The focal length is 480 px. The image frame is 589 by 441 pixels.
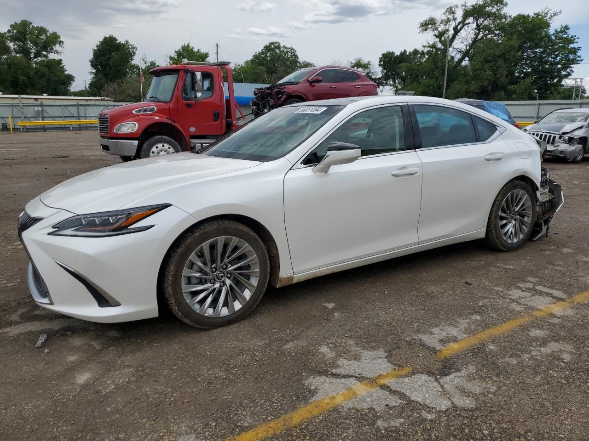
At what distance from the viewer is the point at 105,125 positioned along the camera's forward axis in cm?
1009

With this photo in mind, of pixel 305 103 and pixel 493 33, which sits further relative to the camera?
pixel 493 33

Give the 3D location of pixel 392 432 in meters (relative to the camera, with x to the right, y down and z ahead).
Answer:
(0.45, 0.99, 2.21)

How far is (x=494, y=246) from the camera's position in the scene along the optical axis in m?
4.79

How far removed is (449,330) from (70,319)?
8.76 ft

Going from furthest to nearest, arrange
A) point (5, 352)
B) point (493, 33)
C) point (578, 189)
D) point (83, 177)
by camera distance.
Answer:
point (493, 33) → point (578, 189) → point (83, 177) → point (5, 352)

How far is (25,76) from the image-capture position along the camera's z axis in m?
69.7

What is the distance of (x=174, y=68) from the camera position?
10.4 m

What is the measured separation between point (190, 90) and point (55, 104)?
100 ft

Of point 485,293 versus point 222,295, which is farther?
point 485,293

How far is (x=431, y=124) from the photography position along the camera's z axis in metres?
4.30

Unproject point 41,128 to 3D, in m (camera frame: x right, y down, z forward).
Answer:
(-17.53, -6.35, 32.91)

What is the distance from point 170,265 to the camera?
2990mm

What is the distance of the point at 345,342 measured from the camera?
10.0 ft

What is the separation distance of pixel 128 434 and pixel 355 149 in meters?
2.30

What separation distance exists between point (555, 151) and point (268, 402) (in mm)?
12938

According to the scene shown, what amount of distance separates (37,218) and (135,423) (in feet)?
4.94

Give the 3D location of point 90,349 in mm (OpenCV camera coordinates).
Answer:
(-1284, 812, 2992)

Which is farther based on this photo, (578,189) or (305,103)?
(578,189)

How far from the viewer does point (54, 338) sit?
10.3ft

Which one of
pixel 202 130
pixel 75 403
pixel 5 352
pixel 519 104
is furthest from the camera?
pixel 519 104

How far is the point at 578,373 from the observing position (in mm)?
2672

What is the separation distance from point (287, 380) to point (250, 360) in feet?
1.03
